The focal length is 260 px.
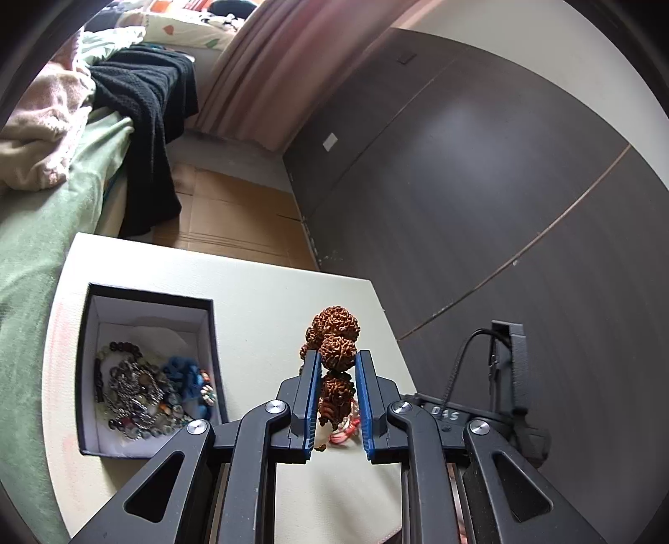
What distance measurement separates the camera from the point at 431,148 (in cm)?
74.1

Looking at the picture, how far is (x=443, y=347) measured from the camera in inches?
26.39

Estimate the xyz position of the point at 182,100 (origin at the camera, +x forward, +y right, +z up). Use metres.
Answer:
(0.637, -0.582, 0.721)

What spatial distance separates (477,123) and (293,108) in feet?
3.51

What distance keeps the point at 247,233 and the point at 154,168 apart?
19.98 inches

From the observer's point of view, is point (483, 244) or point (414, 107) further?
point (414, 107)

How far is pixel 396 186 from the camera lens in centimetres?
84.8

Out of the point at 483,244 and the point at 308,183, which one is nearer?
the point at 483,244

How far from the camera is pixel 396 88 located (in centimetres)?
86.3

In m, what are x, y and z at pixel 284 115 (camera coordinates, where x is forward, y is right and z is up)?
(1.245, -0.304, 1.037)

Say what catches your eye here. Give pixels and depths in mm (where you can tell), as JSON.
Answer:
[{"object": "open black box", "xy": [149, 372], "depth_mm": 152}, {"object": "white table", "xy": [259, 301], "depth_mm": 283}, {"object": "brown seed-bead bracelet", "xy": [335, 335]}, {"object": "black garment", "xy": [146, 104]}]

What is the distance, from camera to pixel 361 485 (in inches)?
8.47

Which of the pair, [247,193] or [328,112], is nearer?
[247,193]

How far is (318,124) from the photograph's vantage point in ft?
4.22

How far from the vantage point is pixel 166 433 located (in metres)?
0.14

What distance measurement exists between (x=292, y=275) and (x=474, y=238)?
1.774 feet

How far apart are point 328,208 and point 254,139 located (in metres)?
0.76

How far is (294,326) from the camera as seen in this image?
0.969 ft
